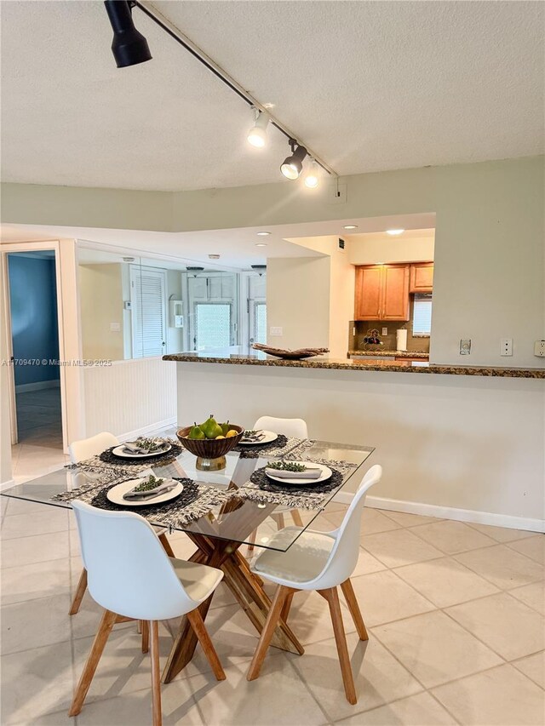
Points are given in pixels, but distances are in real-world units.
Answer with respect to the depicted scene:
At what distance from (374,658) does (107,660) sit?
1129 mm

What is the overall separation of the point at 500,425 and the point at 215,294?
5087mm

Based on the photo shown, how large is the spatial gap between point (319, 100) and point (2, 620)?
2.89 metres

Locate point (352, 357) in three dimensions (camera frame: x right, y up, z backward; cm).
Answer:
(102, 7, -600)

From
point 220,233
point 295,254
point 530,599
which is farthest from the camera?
point 295,254

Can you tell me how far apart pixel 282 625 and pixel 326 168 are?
275cm

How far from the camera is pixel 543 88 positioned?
6.85 feet

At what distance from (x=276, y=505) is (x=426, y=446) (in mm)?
1904

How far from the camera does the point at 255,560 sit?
6.33 feet

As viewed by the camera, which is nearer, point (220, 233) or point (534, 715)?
point (534, 715)

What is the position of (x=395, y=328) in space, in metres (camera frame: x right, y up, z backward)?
(1.67, 0.46, -6.34)

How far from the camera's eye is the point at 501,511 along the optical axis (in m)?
3.21

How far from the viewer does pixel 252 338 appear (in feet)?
24.4

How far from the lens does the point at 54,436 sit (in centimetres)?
550

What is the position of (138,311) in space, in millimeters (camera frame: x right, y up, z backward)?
(-1628, 620, -5656)

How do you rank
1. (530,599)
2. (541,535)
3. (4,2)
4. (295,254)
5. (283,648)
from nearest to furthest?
1. (4,2)
2. (283,648)
3. (530,599)
4. (541,535)
5. (295,254)

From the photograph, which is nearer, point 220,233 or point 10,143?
point 10,143

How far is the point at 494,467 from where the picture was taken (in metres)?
3.21

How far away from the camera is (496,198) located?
308 centimetres

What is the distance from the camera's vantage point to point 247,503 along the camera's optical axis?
6.01 ft

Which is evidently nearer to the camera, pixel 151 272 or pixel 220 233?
pixel 220 233

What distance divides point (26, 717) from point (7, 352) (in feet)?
10.7

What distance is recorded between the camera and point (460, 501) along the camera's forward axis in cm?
331
